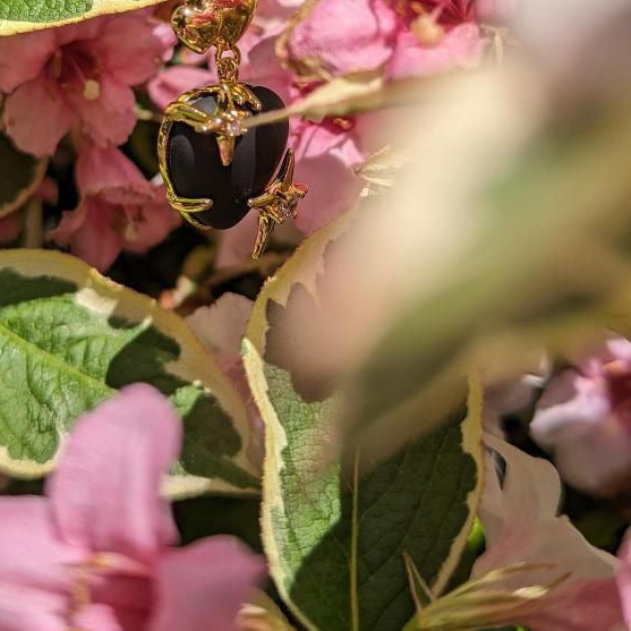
Quick check: how far is the pendant at (219, 130) from the pink flower petal at (118, 475)?
A. 27 mm
B. 48 mm
B
Need the closer of the pendant at (219, 130) and the pink flower petal at (118, 475) to the camera.
A. the pendant
B. the pink flower petal
B
If I'm looking through this camera, how far away is the black stone pendant at (210, 167)?
A. 87 mm
B. 191 mm
B
Please determine how far apart the black stone pendant at (210, 167) and the surface at (482, 297) are.
A. 366 mm
B. 88 mm
C. 43 mm
D. 179 mm
B
Pick the farther one: the surface at (482, 297) or the surface at (202, 188).
A. the surface at (202, 188)
B. the surface at (482, 297)
A
What distance is the surface at (88, 222) from the camera at?
A. 230 mm
B. 464 mm
C. 56 mm
D. 114 mm
A
Give me the range from the camera to the surface at (573, 52).
A. 110 mm
B. 213 mm
A
Using depth, how far is the surface at (88, 222) from the surface at (202, 188)?
A. 85 mm
B. 42 mm
B
